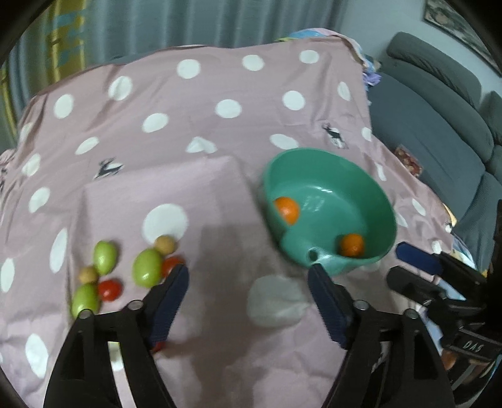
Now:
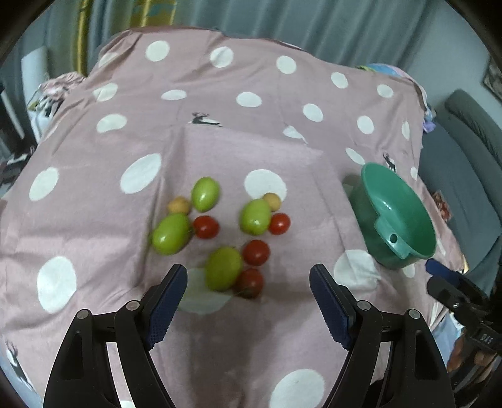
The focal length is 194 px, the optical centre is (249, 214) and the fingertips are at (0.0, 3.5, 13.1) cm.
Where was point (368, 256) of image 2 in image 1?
[286, 280]
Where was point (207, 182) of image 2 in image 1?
[101, 245]
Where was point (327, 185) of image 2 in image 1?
[232, 201]
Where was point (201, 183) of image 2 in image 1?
[98, 248]
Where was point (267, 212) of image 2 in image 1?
[155, 261]
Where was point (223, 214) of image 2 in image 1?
[126, 270]
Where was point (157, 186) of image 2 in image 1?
[67, 264]
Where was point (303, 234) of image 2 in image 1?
[204, 272]
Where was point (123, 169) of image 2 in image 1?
[50, 248]
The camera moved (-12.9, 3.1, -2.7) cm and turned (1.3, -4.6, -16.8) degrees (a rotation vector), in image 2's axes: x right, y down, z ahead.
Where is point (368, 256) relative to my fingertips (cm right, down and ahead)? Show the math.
Match in image 1: (286, 280)
Lens distortion: too large to triangulate
Depth ≈ 22.1 cm
Right of the camera ≈ 16.1 cm
Down from the camera ≈ 5.7 cm
From the fingertips = (right, down, depth) - fingertips = (16.1, 5.7, 22.1) - (0.0, 3.5, 13.1) = (16.1, 2.2, 9.0) cm
Between the fingers? no
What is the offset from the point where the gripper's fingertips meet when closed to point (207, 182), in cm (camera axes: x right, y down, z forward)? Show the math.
Match in image 1: (101, 245)
Lens distortion: too large to triangulate
Depth ≈ 23.2 cm
Right of the camera ≈ -5.2 cm
Down from the camera ≈ -3.9 cm
From the fingertips = (right, down, depth) - fingertips = (-5.2, -3.9, 23.2) - (0.0, 3.5, 13.1) = (-5.2, -7.4, 10.1) cm
Between the fingers? no
